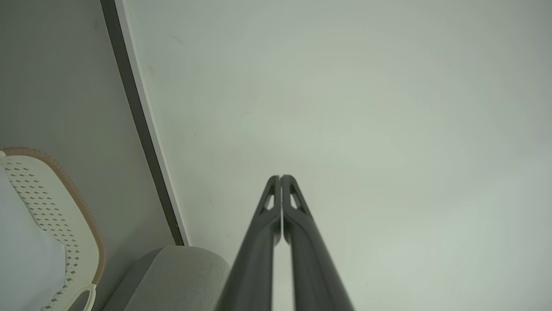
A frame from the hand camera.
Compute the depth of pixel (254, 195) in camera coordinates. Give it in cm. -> 81.7
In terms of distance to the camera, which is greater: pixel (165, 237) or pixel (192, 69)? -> pixel (165, 237)
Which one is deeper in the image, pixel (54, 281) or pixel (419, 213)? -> pixel (419, 213)
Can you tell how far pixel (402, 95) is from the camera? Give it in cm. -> 61.5
